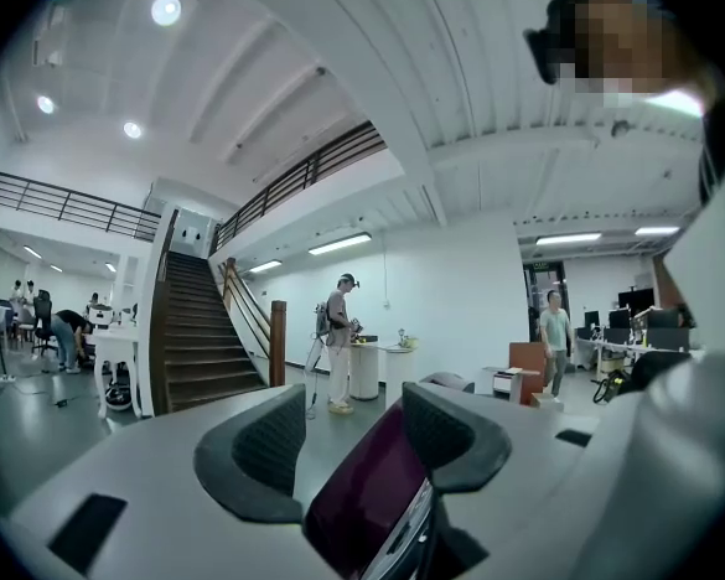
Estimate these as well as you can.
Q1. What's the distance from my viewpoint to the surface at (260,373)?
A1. Approximately 2.21 m

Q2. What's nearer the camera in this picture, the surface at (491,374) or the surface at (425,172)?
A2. The surface at (425,172)

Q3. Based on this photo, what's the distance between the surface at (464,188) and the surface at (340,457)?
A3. Approximately 2.99 m

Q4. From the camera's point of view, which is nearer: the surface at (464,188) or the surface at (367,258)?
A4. The surface at (464,188)

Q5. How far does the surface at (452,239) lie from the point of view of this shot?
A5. Approximately 2.50 m

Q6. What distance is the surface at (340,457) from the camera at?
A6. Approximately 1.11 m

